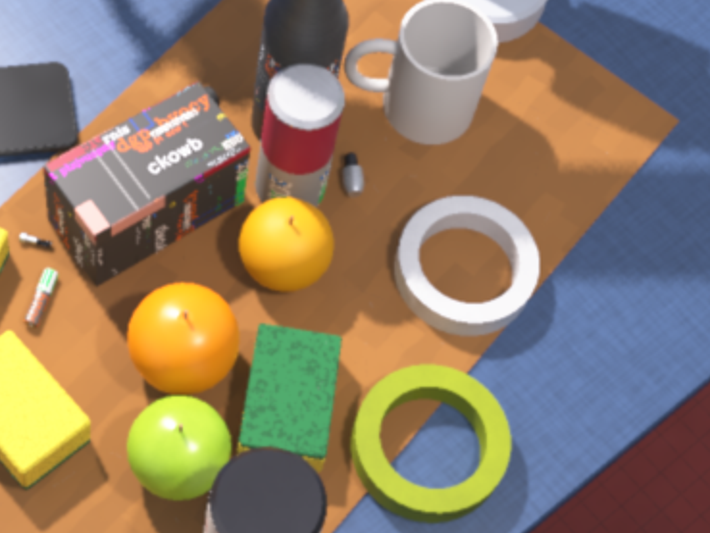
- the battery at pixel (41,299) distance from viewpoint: 1157 mm
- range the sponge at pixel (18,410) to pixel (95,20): 352 mm
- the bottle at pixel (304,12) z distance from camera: 1103 mm
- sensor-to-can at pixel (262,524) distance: 999 mm
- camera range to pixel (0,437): 1078 mm
